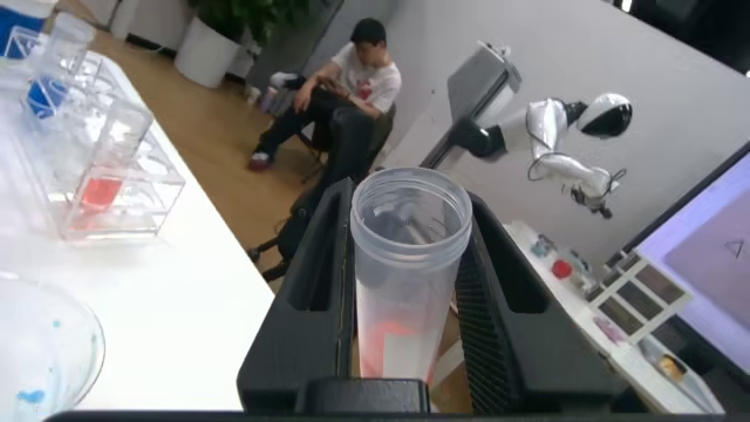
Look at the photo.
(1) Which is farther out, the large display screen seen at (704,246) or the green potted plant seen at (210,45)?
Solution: The green potted plant, by depth.
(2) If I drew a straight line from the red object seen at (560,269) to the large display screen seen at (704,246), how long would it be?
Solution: Roughly 46.3 inches.
